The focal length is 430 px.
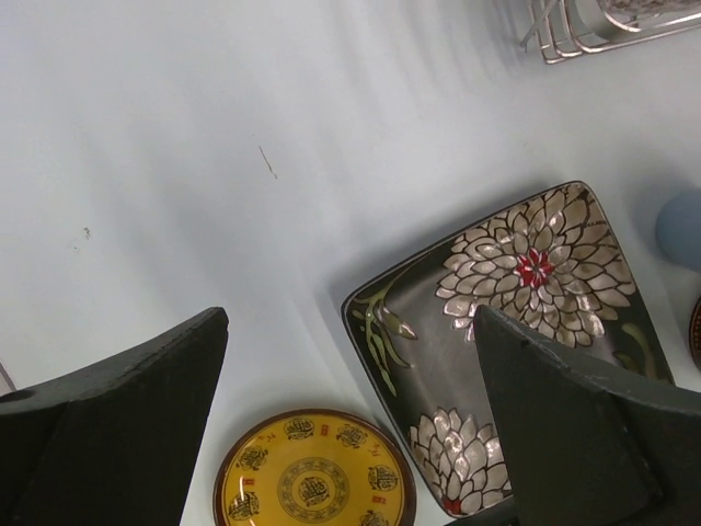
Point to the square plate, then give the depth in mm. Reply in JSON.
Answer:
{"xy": [526, 274], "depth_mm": 309}

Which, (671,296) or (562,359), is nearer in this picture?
(562,359)

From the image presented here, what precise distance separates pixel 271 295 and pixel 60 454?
249mm

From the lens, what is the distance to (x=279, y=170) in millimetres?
304

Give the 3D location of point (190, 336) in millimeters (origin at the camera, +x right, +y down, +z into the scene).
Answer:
(-46, 20, 118)

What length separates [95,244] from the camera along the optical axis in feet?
1.00

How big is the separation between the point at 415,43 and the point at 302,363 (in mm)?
243

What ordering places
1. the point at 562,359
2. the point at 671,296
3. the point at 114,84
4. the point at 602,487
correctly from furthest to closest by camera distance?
the point at 671,296 → the point at 114,84 → the point at 562,359 → the point at 602,487

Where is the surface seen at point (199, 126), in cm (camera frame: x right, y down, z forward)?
(-10.8, -9.8, 29.8)

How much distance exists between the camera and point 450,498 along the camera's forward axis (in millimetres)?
311

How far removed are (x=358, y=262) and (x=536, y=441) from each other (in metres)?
0.22

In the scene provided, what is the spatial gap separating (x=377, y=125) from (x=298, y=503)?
0.958 feet

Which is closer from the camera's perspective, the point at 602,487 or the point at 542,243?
the point at 602,487

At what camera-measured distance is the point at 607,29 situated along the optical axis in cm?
19.9

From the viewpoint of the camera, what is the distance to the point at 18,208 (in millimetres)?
301

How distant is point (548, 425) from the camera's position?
0.09 metres

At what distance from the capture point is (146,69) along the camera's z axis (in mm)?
292

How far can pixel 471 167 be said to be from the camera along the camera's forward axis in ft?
1.01
